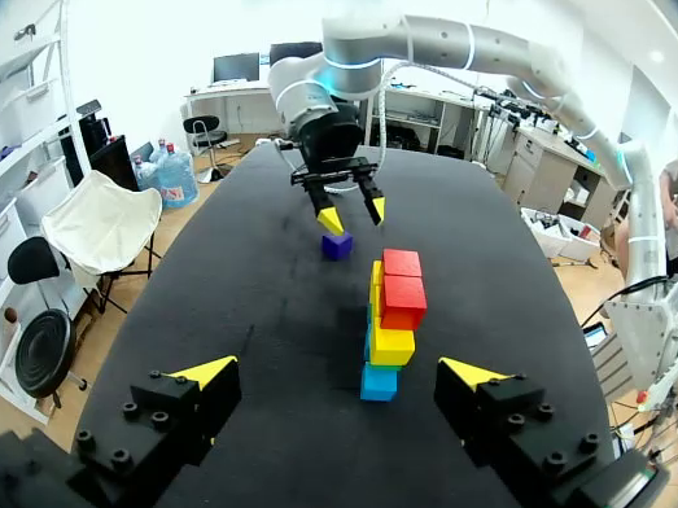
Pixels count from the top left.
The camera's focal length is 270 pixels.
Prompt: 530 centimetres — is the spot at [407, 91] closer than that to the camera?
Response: Yes.

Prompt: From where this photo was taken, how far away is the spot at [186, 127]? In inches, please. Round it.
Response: 69 inches.

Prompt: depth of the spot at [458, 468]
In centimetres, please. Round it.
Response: 18 centimetres.

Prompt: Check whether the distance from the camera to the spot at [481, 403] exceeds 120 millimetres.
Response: No.

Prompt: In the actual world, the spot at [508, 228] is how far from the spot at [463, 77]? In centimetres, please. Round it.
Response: 272 centimetres.

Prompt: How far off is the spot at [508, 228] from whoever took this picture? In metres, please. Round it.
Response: 0.49 metres.

